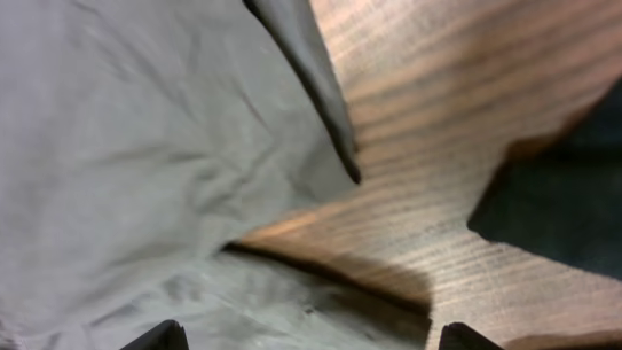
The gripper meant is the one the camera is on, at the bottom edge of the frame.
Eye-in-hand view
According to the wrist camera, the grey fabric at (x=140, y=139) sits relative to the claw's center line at 24 millimetres up.
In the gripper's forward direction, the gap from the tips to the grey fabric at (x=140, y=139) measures 111 millimetres.
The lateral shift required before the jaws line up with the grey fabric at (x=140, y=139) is 87 millimetres to the left.
